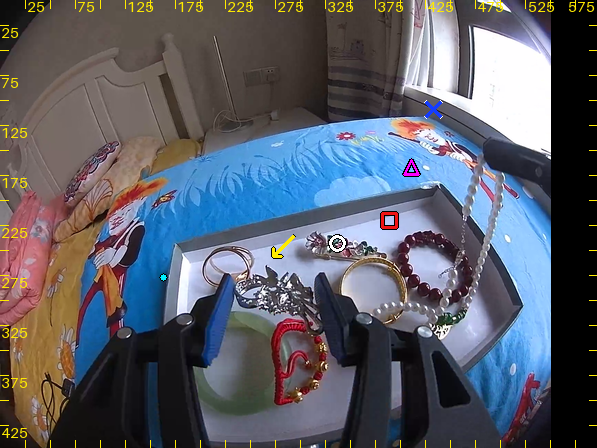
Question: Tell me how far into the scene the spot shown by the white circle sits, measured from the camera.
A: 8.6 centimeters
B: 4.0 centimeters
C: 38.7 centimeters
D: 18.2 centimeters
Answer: D

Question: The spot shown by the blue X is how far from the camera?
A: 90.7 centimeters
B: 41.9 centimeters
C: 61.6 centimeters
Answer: B

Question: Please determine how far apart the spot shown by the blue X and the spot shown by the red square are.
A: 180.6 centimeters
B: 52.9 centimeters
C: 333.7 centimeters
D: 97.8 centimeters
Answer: B

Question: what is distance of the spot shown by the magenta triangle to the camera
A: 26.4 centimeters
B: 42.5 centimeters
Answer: A

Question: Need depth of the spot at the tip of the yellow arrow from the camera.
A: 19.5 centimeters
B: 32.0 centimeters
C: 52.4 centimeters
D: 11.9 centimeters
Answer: A

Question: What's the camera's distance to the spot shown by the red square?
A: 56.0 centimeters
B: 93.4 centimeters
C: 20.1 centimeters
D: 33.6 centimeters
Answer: C

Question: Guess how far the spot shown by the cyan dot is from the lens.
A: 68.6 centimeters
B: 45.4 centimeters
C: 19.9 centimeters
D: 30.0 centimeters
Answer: C

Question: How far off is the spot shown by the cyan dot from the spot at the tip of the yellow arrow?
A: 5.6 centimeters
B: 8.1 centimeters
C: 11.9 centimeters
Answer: C

